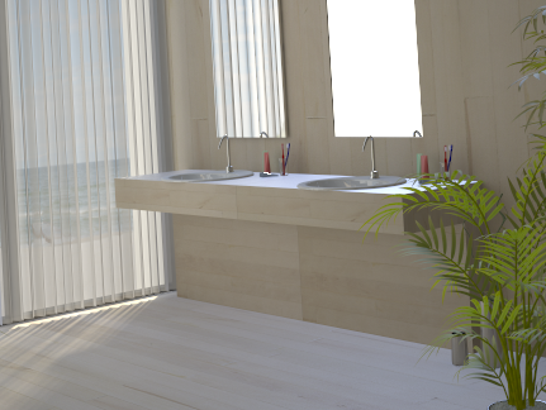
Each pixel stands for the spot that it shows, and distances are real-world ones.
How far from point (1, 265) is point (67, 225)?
1.44 ft

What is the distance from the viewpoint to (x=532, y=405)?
3720 millimetres

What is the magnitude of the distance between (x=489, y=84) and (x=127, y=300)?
2971 mm

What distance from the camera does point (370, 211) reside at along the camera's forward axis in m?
5.09

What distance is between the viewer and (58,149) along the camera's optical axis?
21.9 ft

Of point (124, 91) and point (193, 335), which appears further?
point (124, 91)

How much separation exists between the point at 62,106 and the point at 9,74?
1.24 feet

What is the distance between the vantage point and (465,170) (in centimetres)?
532

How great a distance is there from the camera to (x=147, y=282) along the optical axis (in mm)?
7088

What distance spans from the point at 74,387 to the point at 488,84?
2309 millimetres

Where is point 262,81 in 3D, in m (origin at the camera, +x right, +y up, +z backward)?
(-0.06, 0.71, -6.40)

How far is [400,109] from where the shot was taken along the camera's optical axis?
5.61 m

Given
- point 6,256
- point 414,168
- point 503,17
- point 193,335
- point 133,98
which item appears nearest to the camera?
point 503,17

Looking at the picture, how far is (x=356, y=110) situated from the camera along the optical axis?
5.86m

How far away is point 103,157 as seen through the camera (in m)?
6.83

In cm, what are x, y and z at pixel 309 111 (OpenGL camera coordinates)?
(20, 51, -615)

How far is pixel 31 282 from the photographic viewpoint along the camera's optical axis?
658 centimetres

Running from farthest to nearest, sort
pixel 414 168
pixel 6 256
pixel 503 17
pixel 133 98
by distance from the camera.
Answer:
pixel 133 98, pixel 6 256, pixel 414 168, pixel 503 17

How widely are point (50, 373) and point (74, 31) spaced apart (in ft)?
7.16

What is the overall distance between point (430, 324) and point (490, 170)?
31.8 inches

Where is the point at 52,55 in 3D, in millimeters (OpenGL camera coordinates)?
(-1288, 877, -6559)

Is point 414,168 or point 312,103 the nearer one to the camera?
point 414,168

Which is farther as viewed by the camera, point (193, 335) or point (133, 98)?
point (133, 98)
